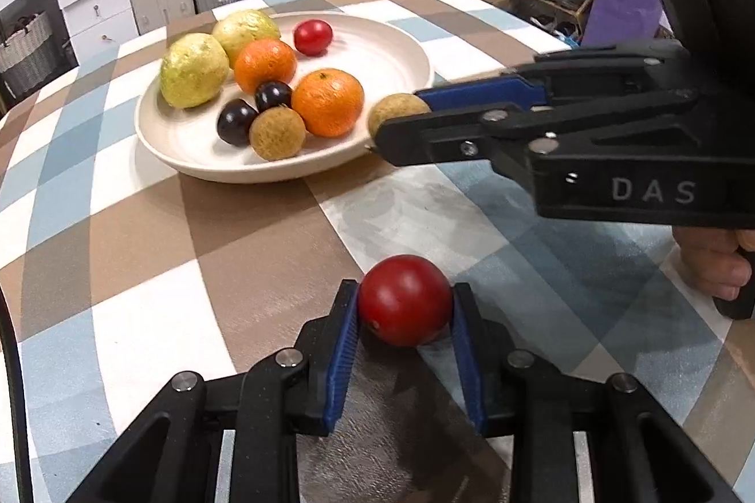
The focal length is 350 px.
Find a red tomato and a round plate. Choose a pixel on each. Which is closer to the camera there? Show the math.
Red tomato: pixel (403, 297), depth ≈ 10.5 cm
Round plate: pixel (384, 56), depth ≈ 25.4 cm
Depths: 10.5 < 25.4
Closer: red tomato
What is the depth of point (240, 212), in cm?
15.9
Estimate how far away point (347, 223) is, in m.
0.161
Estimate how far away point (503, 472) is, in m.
0.093
